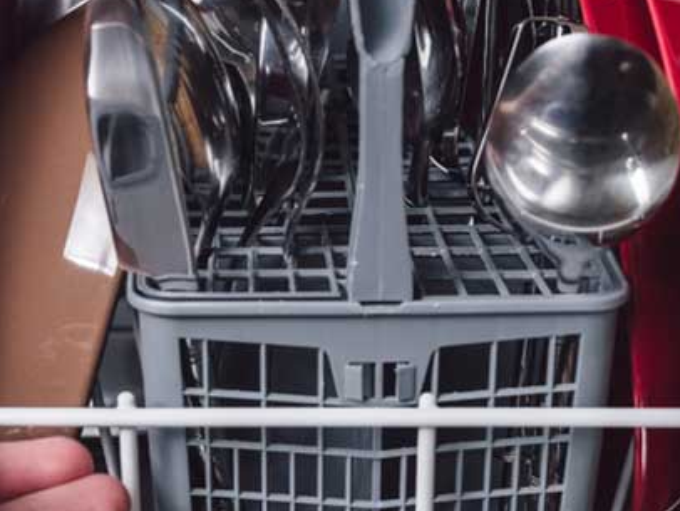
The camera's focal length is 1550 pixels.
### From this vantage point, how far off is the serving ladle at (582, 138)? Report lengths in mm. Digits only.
394

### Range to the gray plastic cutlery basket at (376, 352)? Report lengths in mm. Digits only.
406

